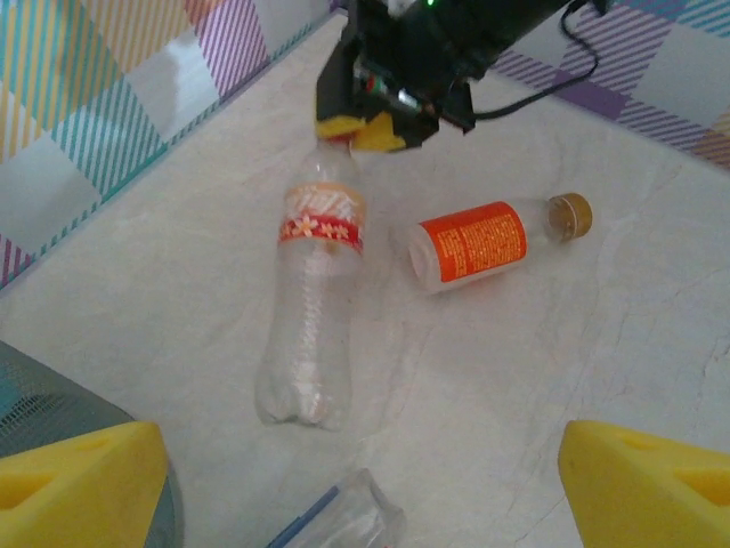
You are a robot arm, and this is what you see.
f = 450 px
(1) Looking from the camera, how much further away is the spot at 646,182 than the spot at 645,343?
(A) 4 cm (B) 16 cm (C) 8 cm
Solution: (C) 8 cm
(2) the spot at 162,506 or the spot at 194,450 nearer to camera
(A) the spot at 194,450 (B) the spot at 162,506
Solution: (B) the spot at 162,506
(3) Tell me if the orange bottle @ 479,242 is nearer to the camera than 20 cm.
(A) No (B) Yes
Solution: (A) No
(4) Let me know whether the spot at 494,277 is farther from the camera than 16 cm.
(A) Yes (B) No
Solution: (A) Yes
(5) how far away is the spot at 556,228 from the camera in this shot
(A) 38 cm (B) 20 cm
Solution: (A) 38 cm
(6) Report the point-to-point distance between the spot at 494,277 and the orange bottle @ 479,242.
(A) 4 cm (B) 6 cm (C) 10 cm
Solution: (B) 6 cm
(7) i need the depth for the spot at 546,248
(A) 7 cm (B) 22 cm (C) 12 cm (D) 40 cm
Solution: (D) 40 cm
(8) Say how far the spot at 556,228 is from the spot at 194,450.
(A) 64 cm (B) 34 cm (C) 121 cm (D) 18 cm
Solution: (B) 34 cm
